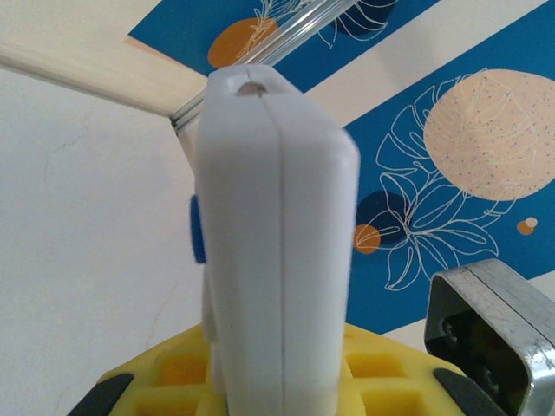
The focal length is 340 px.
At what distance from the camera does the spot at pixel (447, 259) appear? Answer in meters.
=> 0.651 meters
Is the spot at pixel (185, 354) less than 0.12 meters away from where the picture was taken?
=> yes
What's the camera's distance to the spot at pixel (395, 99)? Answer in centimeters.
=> 67.9 centimeters
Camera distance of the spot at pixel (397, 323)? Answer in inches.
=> 27.1 inches
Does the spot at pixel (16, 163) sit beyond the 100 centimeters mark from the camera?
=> no
